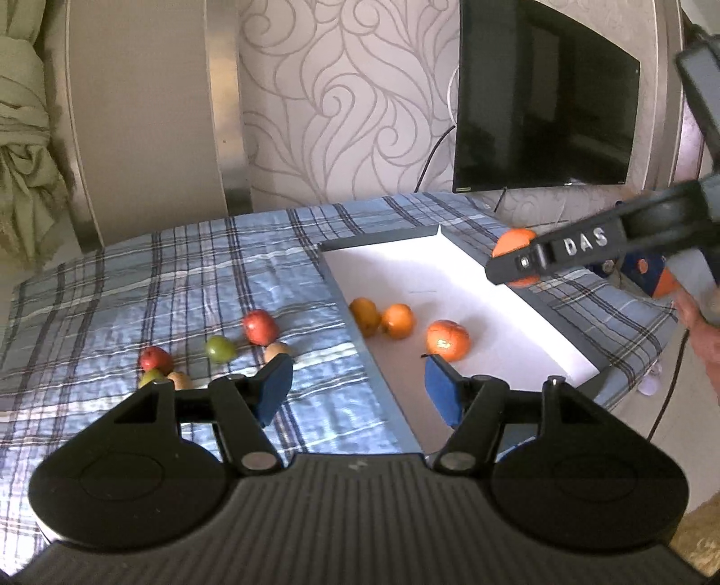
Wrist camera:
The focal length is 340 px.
**Question:** Seen from the camera, which is farther off, the surface at (238, 275) or the surface at (512, 45)?
**Answer:** The surface at (512, 45)

**Question:** For the surface at (435, 42) and the surface at (259, 257), whose distance to the camera is larger?
**Answer:** The surface at (435, 42)

**Question:** How far does the camera sit from the surface at (192, 218) in cm?
**Answer:** 59.4 cm

**Question:** depth of the surface at (593, 332)
Measure in cm.
**Answer:** 29.7 cm

**Question:** What's the distance to the surface at (426, 432) from the camera position in cm?
**Answer:** 22.4 cm

**Question:** Estimate the real-world distance between the surface at (593, 332) and the surface at (512, 45). Measure in cm.
**Answer:** 68.7 cm

